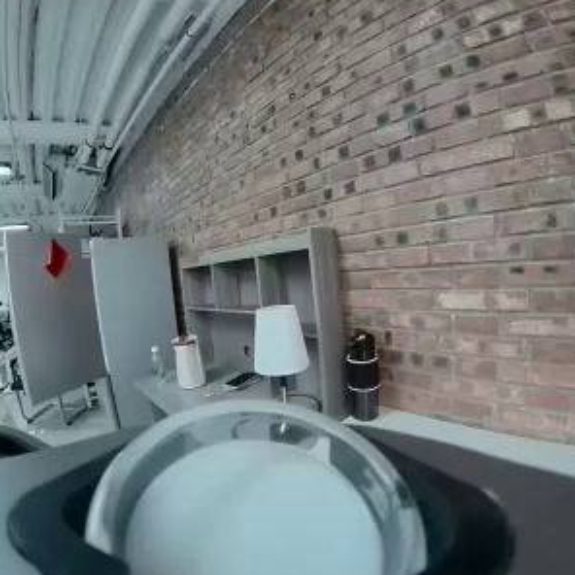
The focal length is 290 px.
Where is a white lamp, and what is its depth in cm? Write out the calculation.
Pixel: (280, 352)
Edges: (255, 353), (305, 353)
Apparent span = 305 - 255 = 50 px
True span ≈ 13.8 cm
Distance = focal length × true span / apparent span = 290 × 13.8 / 50 = 80.0 cm
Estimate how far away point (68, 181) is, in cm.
323.7
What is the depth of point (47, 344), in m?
1.28
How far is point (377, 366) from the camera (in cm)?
78.1
